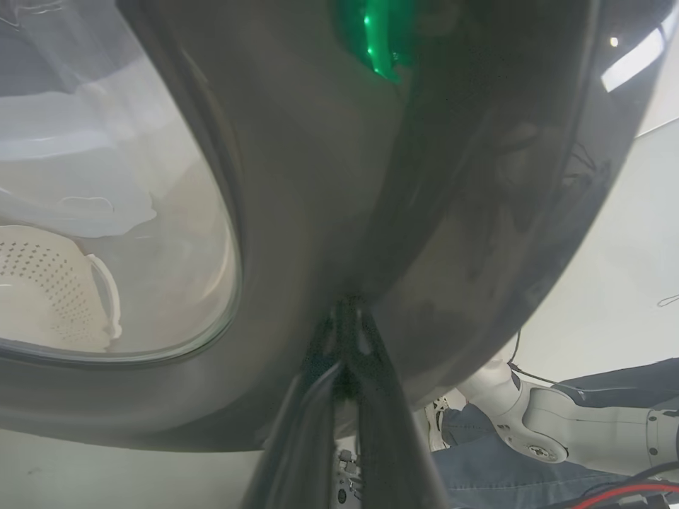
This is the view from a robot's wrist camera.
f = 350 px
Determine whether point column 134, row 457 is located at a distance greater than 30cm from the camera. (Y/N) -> Y
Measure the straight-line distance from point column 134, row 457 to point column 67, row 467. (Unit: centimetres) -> 8.4cm
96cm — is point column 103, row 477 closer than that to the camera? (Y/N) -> Y
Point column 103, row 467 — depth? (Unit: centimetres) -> 49.0cm
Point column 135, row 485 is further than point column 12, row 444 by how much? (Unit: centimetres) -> 7.2cm
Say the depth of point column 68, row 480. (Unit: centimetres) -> 45.4cm
